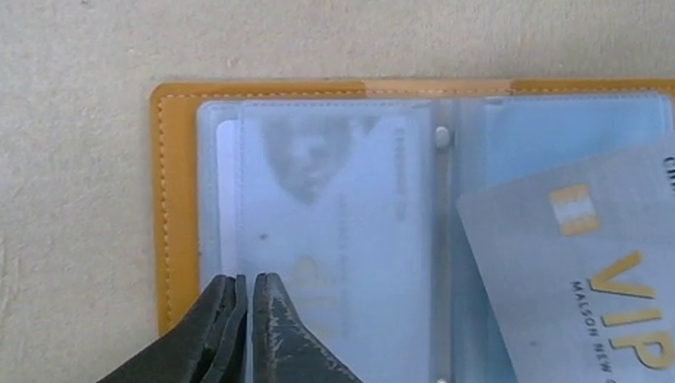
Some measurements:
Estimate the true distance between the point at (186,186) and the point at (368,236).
5.1 cm
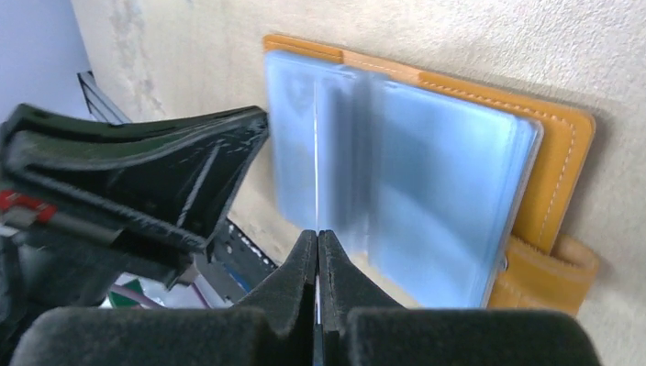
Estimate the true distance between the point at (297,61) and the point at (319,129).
3.3 cm
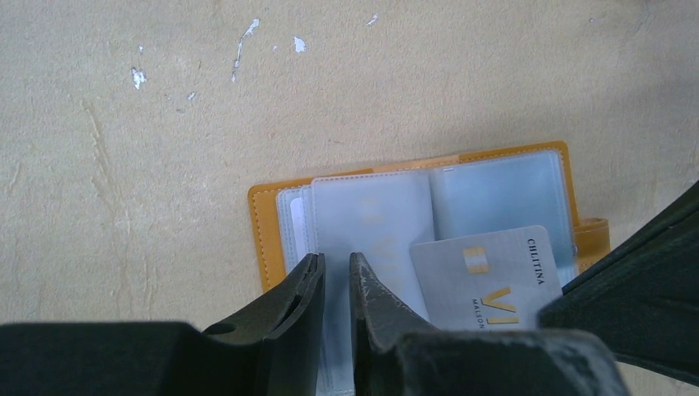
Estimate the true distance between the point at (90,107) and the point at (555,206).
21.2 cm
